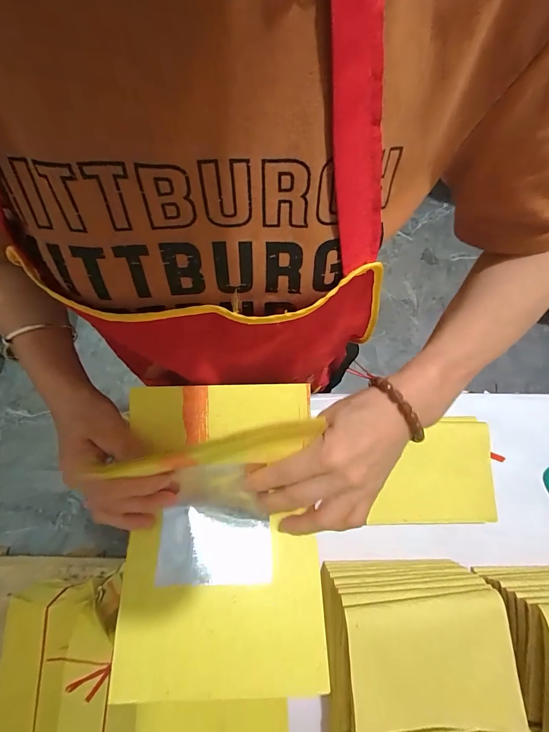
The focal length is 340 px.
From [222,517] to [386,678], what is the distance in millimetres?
218

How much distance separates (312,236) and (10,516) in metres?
1.55

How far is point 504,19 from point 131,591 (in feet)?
1.30

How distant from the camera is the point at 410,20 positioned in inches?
5.08

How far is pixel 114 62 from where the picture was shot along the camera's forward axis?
0.385 feet

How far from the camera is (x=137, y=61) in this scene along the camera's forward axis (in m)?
0.12

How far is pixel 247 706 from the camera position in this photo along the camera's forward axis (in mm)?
375

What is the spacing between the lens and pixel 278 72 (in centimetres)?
12.6

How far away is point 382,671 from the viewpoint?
1.021 feet

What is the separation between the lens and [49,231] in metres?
0.17

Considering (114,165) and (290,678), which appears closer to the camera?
(114,165)

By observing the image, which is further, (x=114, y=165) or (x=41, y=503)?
(x=41, y=503)

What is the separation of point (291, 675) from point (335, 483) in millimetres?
151

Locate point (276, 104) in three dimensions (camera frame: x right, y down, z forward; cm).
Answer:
(0.1, -10.4, 13.4)

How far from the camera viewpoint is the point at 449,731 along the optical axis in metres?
0.31

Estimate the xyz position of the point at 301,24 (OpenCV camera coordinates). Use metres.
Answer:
(0.009, -0.119, 0.118)

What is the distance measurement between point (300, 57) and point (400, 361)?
1.39 meters

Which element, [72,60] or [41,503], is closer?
[72,60]

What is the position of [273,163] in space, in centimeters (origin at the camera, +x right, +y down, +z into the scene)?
(-0.1, -9.0, 15.0)

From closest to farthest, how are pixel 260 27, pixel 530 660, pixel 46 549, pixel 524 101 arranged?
1. pixel 260 27
2. pixel 524 101
3. pixel 530 660
4. pixel 46 549

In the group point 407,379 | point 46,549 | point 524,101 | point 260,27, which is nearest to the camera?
point 260,27

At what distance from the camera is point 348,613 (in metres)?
0.31

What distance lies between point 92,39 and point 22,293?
0.782 ft
